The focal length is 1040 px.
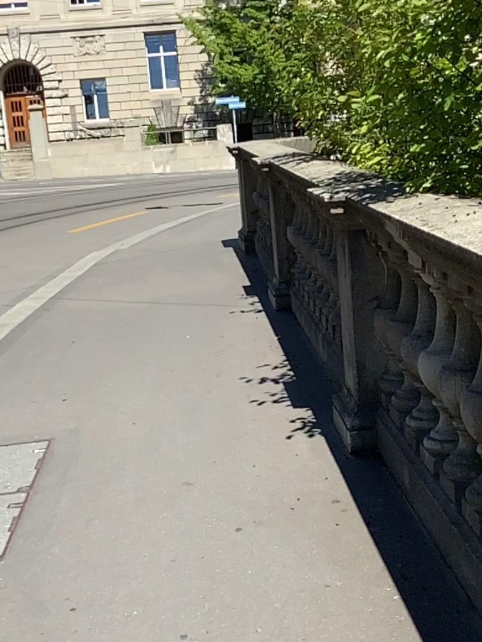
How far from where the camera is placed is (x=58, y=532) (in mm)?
3674

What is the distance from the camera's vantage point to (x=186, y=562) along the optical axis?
11.0ft

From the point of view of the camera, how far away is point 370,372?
4120mm

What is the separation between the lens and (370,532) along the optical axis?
11.3 ft

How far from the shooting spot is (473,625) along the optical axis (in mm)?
2728

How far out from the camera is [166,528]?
143 inches

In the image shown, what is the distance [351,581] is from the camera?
3096 mm
